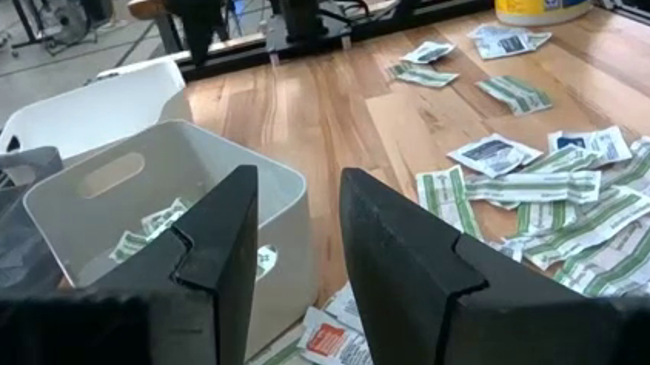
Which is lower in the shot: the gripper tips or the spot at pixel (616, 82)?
The gripper tips
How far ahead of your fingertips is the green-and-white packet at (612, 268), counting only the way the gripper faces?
Approx. 12.0 centimetres
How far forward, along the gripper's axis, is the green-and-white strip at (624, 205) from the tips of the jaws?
Approx. 16.3 centimetres
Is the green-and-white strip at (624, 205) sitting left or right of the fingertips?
Right
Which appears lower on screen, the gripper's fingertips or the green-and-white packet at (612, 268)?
The green-and-white packet at (612, 268)
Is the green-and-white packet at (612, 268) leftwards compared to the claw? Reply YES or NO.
NO
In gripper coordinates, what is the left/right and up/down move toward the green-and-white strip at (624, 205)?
Right by 20.7 centimetres / down by 9.8 centimetres
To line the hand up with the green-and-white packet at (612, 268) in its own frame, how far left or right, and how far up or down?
Right by 17.4 centimetres / down by 11.1 centimetres
